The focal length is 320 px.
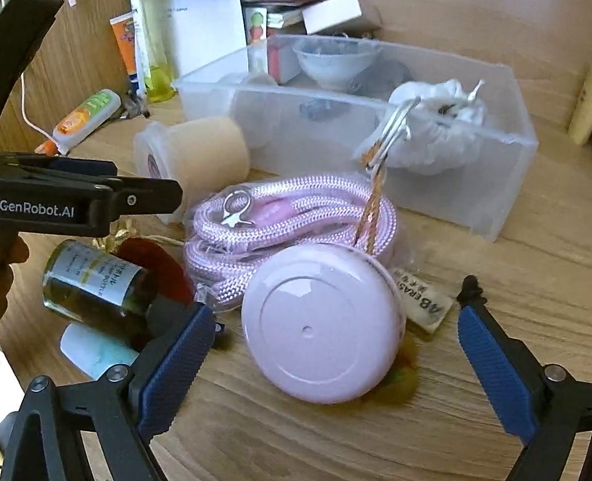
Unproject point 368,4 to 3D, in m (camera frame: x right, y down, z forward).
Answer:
(0.077, -0.277, 0.290)

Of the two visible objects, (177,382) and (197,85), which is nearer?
(177,382)

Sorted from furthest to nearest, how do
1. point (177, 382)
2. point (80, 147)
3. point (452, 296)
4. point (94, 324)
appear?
point (80, 147), point (452, 296), point (94, 324), point (177, 382)

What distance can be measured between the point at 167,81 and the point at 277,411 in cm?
41.9

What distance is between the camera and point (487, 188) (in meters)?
0.156

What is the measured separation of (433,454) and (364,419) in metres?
0.035

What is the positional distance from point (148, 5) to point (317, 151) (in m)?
0.324

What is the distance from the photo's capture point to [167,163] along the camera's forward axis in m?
0.170

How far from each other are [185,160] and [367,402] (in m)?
0.163

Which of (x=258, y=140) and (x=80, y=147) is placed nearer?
(x=258, y=140)

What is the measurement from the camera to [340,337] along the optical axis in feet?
0.351

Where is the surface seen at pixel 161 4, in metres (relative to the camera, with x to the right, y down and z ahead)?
(-0.192, -0.305, 0.307)

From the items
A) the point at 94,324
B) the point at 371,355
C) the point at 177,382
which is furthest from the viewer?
the point at 94,324

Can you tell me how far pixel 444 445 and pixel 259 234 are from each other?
0.455 ft

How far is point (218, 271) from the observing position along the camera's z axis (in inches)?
6.16

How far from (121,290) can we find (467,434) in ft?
0.542

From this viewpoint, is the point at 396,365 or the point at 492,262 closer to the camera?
the point at 396,365

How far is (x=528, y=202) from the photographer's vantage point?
0.199 m

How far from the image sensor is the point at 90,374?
4.78 inches

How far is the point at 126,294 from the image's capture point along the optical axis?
0.411 ft

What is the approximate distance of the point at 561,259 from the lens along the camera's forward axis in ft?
0.523

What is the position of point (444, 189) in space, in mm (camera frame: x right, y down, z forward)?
(88, -30, 173)

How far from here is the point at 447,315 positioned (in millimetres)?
149
